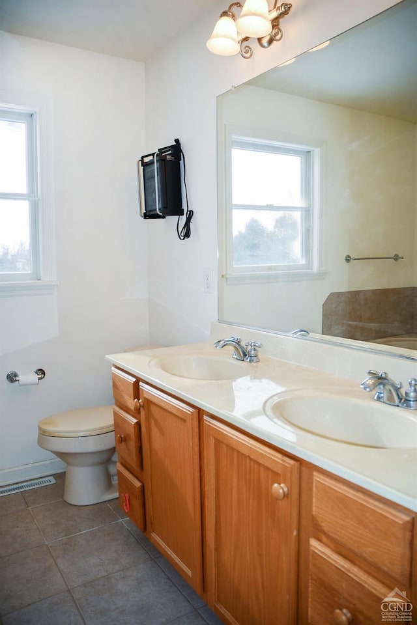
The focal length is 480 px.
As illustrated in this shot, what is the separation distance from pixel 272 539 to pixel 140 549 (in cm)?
111

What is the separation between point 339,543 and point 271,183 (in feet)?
4.70

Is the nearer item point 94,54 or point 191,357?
point 191,357

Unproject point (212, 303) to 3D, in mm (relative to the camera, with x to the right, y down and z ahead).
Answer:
(22, -48, 2443)

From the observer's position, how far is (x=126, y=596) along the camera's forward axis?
1.80 meters

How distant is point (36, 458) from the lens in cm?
278

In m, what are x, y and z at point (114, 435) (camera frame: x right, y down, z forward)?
(-0.47, 0.62, 2.39)

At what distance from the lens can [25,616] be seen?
1.70m

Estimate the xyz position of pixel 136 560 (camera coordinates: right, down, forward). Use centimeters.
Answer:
(-31, 106, 203)

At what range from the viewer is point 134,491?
202cm

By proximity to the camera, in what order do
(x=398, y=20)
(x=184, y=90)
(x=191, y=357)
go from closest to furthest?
(x=398, y=20) → (x=191, y=357) → (x=184, y=90)

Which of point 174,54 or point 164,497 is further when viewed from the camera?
point 174,54

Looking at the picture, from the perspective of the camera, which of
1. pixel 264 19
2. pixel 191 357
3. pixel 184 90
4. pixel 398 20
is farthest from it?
pixel 184 90

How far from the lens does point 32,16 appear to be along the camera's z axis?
233cm

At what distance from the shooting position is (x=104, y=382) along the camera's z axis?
2973 mm

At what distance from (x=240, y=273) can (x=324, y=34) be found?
1011mm

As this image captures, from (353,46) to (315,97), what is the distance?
212 mm

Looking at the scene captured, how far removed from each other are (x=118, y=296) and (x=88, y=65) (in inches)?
53.3

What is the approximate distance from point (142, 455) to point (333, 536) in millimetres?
1084

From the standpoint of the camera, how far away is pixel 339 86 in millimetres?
1625

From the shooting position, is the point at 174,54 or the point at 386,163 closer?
the point at 386,163

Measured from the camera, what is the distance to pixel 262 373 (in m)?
1.75

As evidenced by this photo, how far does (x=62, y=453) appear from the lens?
2398 mm
